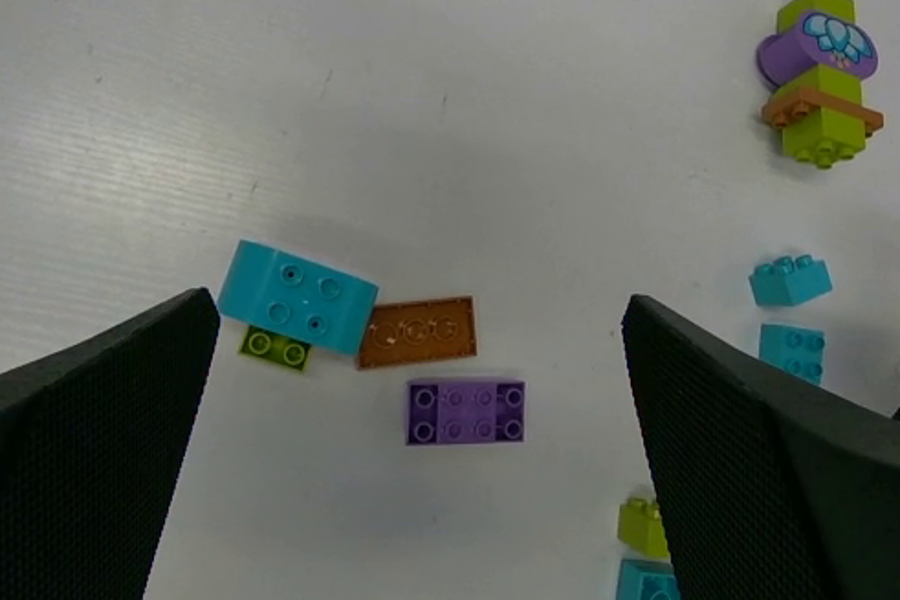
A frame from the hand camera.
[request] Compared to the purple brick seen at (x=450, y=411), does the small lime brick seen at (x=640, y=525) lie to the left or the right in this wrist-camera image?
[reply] right
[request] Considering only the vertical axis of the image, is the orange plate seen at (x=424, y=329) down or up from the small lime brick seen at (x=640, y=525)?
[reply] up
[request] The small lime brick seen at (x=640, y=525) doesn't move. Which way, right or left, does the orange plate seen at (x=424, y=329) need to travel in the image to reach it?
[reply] right
